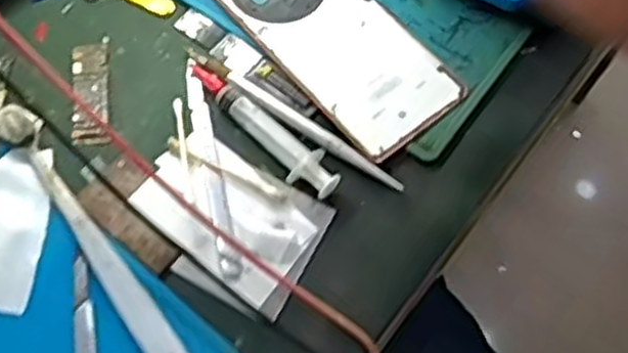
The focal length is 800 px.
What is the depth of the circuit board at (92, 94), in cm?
44.0
